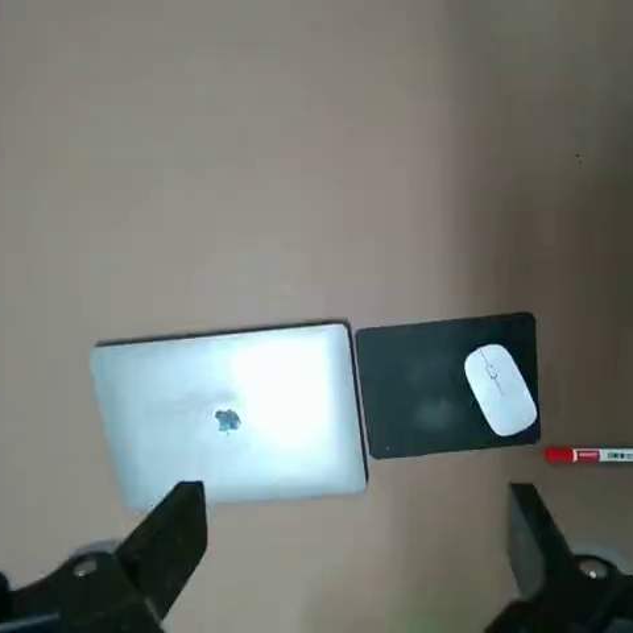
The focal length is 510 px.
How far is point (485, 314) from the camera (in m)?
0.590
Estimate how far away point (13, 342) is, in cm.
60.0
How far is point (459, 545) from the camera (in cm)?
64.9
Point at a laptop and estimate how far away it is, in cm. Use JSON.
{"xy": [248, 414], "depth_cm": 60.6}
